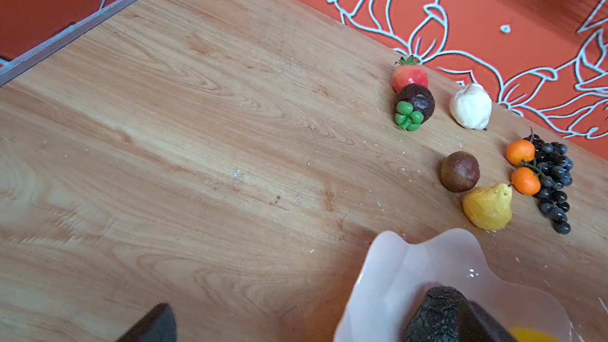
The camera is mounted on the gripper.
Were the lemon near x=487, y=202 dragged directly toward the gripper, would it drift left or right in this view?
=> left
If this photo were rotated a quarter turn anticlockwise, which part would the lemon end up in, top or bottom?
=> top
